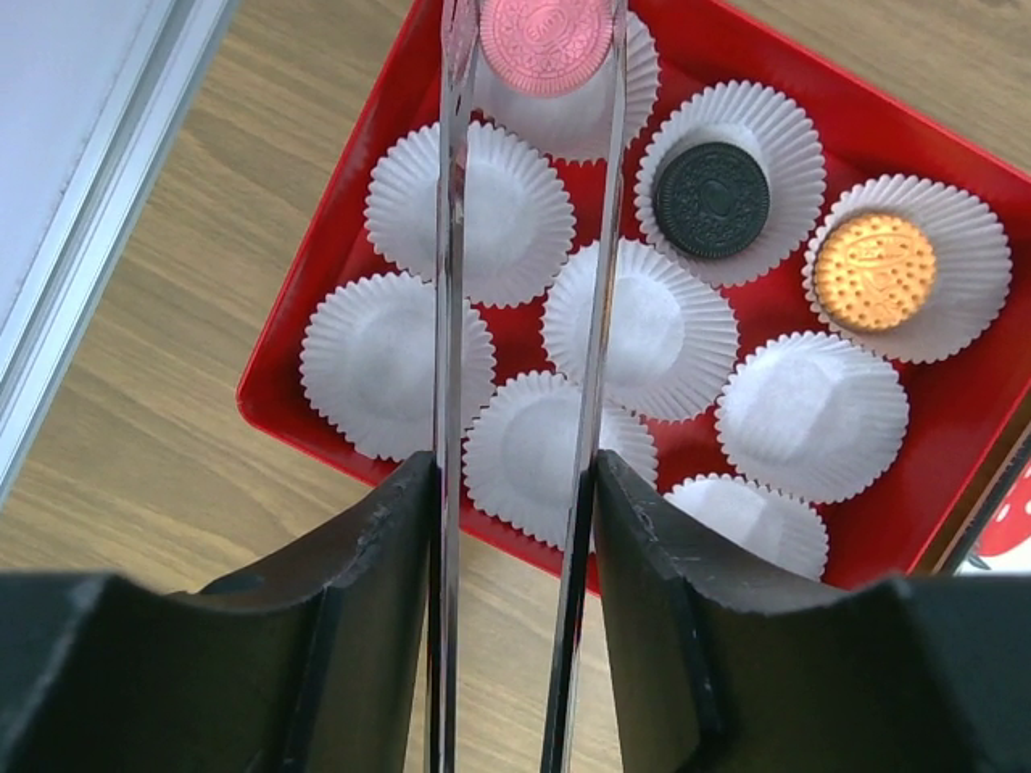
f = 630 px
On which side should I place a label so it stays clear of the red box at (968, 395), left or right?

Left.

Would the orange cookie be right of centre in a horizontally flipped copy of this image?

No.

